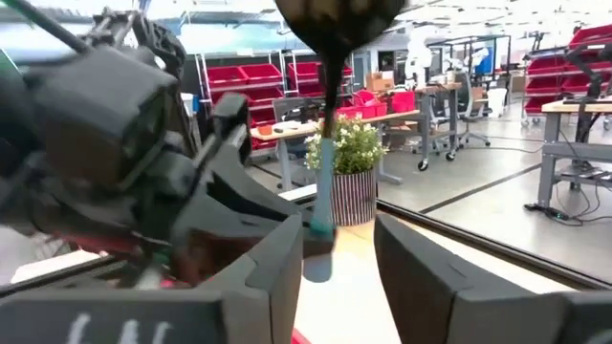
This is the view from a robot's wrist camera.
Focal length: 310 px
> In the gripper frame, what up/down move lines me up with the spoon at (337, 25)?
Up: 0.067 m.
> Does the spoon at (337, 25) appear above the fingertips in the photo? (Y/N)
Y.
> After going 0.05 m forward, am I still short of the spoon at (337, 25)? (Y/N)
N.
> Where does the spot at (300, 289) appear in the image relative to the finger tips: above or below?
Below.
